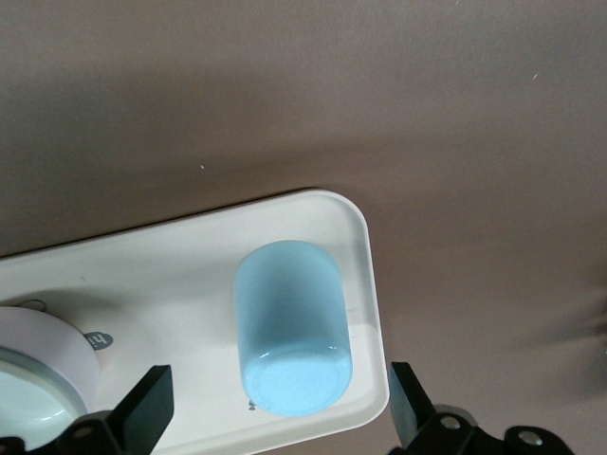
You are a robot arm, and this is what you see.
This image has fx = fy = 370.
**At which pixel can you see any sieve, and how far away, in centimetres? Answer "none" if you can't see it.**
none

**Which one's nearer, the cup at (289, 327) or the spot at (127, 396)? Tell me briefly. Answer "none" if you can't see it.**
Pretty sure it's the spot at (127, 396).

